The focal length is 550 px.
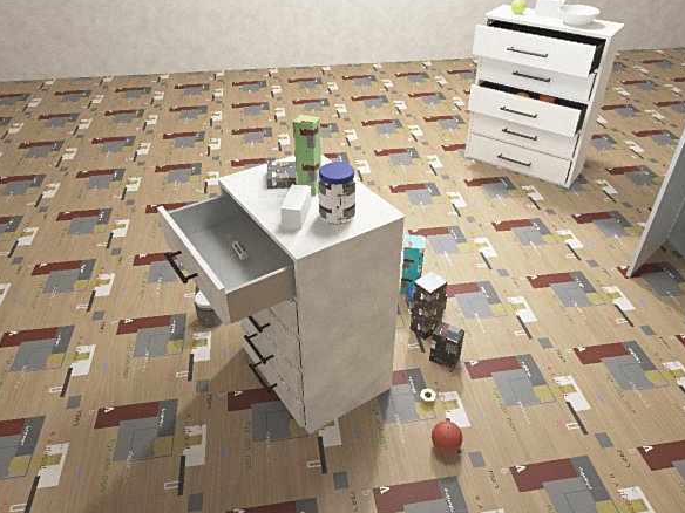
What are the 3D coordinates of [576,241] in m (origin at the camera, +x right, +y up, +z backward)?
(0.928, 0.058, -2.174)

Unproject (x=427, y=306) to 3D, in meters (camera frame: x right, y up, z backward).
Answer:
(0.258, -0.151, -1.674)

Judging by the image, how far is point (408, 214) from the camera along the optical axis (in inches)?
91.72

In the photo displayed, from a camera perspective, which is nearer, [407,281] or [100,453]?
[100,453]

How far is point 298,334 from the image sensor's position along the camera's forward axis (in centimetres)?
128.2

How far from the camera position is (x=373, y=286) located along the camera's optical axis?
131.5 cm

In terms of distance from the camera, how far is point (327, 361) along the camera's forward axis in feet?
4.487

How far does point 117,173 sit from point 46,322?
3.246 ft

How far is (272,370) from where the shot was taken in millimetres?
1532

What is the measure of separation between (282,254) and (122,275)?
960mm

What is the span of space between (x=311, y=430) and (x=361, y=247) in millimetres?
571

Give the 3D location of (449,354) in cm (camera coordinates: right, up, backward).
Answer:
(31.8, -28.9, -163.1)

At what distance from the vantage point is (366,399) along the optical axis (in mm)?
1571

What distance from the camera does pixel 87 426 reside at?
1517 mm

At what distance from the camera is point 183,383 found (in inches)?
64.23

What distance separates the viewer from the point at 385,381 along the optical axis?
1.577m

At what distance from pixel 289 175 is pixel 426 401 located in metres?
0.737

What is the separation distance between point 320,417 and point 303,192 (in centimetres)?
62.7

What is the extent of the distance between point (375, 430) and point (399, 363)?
0.249 meters
